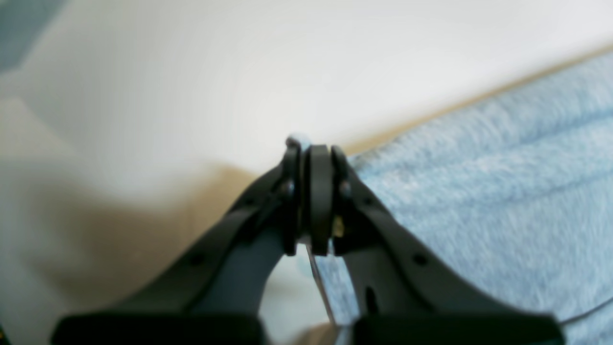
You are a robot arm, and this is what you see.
From the look of it, the spot at (244, 92) is 19.9 cm from the camera.
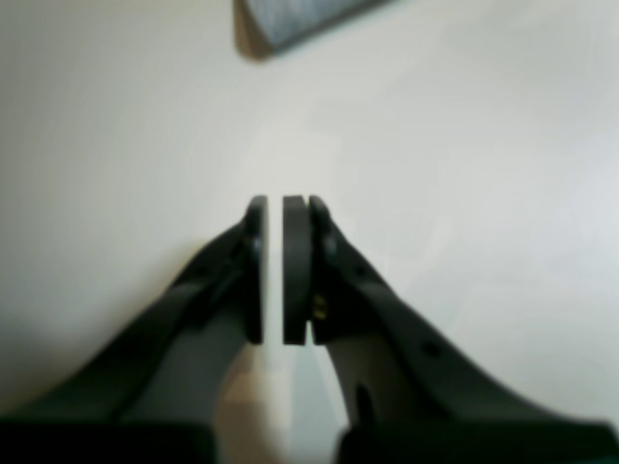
From the look of it, the spot at (596, 89) is 13.4 cm from the camera.
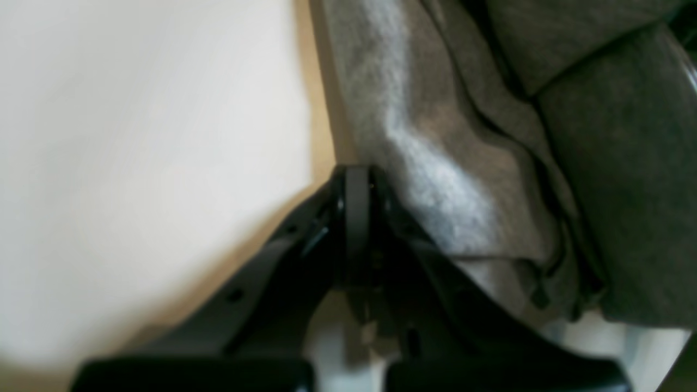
From the look of it, the spot at (61, 86) is 9.3 cm from the camera.
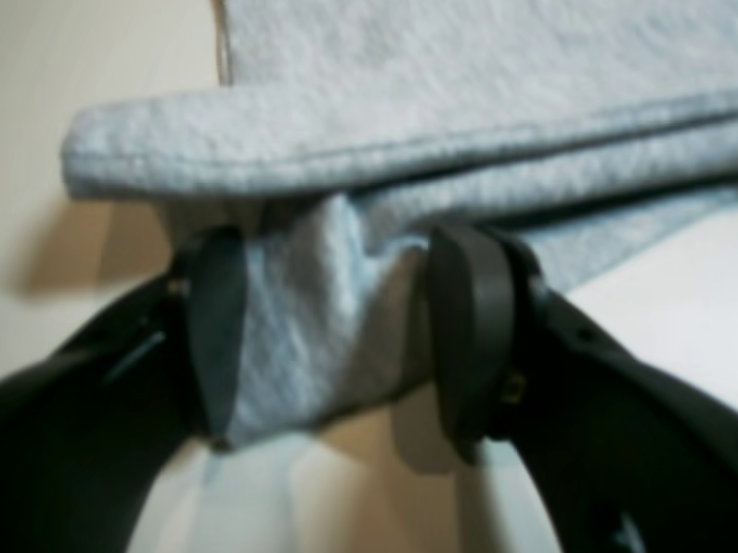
From the look of it, the spot at (187, 504) is 10.6 cm from the camera.
